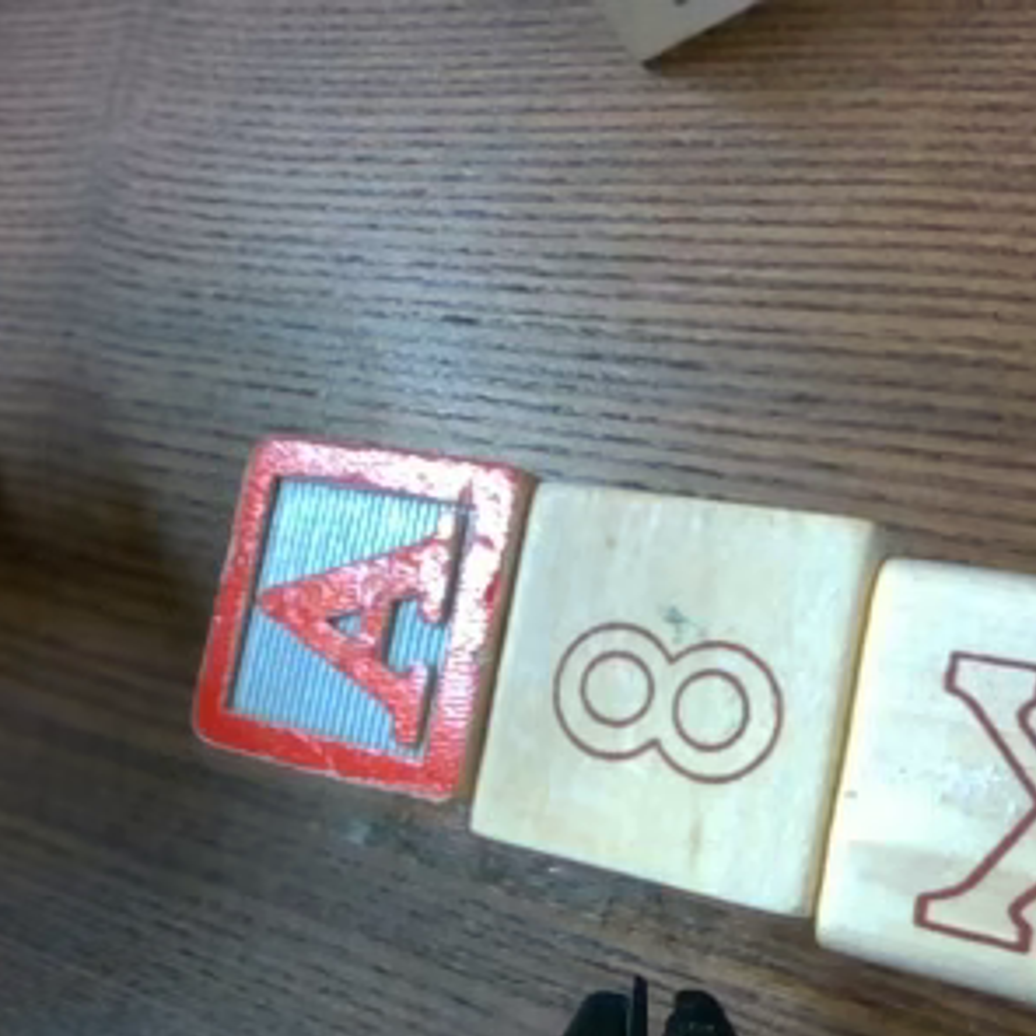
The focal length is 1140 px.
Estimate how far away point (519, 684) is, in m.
0.09
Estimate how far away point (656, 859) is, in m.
0.09
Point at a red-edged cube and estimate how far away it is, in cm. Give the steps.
Pixel: (376, 530)
Opposite edges: (326, 770), (392, 451)
Span in the image = √((392 − 326)² + (770 − 451)²) = 326 px
Physical span ≈ 2.9 cm
Depth = focal length × physical span ÷ span in the image = 1140 × 2.9 ÷ 326 = 10.1 cm
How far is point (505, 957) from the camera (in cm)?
12.3
